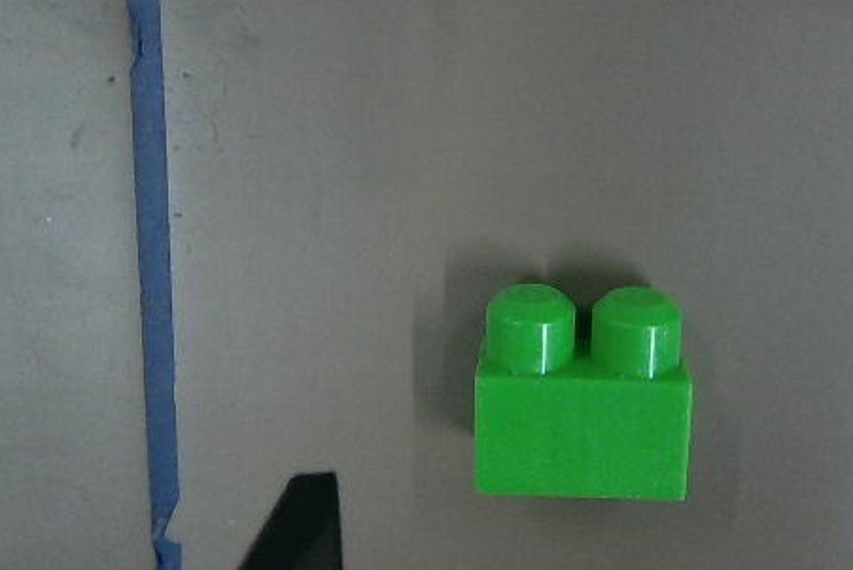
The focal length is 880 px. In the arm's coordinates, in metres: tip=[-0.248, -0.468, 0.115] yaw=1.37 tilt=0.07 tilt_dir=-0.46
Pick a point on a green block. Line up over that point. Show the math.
Green block: at (577, 419)
Spot straight below the gripper: (583, 305)
Gap right in the image ≈ -0.002 m
Gap up in the image ≈ -0.029 m
Image right, in the arm's axes = (cos(yaw), sin(yaw)) = (cos(1.37), sin(1.37)) = (0.199, 0.980)
Image up, in the arm's axes = (-sin(yaw), cos(yaw)) = (-0.980, 0.199)
Move = gap right × image right + gap up × image up = -0.002 × (0.199, 0.980) + (-0.029) × (-0.980, 0.199) = (0.028, -0.008) m
Goal = tip + move = (-0.248, -0.468) + (0.028, -0.008) = (-0.220, -0.476) m
Distance to move = √(0.028² + (-0.008)²) = 0.029 m
Already lined up (within 0.02 m)? 0.029 ≥ 0.02, so no
